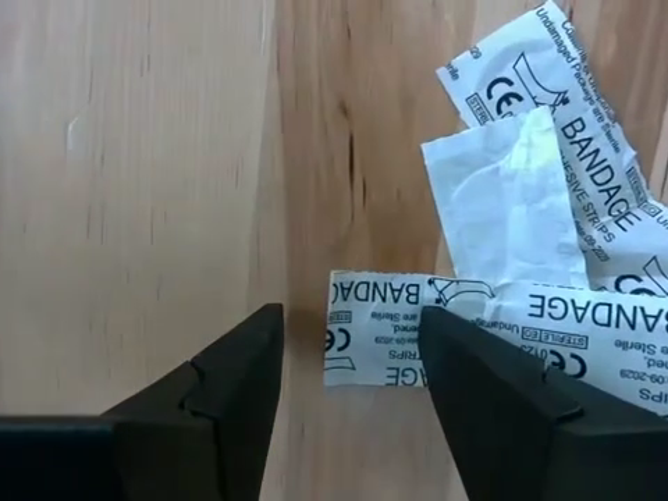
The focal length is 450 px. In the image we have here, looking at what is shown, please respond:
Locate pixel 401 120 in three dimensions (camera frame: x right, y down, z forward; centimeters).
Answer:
(1.2, -2.4, 8.3)

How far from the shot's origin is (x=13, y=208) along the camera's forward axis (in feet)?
0.289

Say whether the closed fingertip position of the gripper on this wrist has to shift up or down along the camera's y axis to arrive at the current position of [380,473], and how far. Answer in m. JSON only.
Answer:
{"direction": "down", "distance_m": 0.027}

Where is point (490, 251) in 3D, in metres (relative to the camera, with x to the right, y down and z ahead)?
(0.028, 0.000, 0.083)

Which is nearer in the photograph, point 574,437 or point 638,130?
point 574,437

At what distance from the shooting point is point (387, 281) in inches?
3.37

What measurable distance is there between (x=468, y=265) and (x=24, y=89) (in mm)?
91

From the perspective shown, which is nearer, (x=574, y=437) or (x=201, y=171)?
(x=574, y=437)

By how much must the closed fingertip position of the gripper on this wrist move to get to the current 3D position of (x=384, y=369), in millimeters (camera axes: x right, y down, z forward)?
(5, 3, -21)

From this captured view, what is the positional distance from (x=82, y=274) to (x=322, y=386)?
0.054 metres

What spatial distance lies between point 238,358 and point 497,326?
4.8 cm

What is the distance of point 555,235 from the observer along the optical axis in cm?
8.0

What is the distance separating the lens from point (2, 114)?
84mm

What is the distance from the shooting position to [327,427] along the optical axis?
0.091 meters

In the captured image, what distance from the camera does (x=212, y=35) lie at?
0.081m

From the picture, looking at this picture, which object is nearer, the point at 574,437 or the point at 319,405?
the point at 574,437

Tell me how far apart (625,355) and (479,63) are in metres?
0.059

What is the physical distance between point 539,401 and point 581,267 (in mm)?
29

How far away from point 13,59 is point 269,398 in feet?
0.268

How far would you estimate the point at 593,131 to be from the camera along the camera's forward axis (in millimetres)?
83

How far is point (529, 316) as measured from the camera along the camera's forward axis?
8.4 cm

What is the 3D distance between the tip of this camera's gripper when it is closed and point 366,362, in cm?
2.2

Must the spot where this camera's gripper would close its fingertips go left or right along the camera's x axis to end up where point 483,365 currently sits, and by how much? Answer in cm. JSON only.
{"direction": "right", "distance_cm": 2.0}

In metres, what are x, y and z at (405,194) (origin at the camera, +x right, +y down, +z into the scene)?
(0.013, -0.010, 0.081)

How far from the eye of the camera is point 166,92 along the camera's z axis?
0.272 ft
